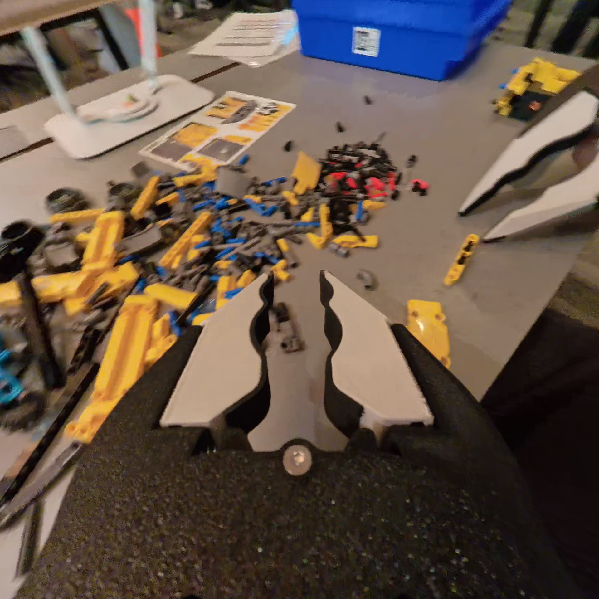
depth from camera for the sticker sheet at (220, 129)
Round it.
Around 35 centimeters.
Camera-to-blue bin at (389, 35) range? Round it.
Around 37 centimeters.
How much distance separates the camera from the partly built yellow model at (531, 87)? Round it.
Around 29 centimeters.
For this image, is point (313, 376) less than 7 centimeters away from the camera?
Nope.
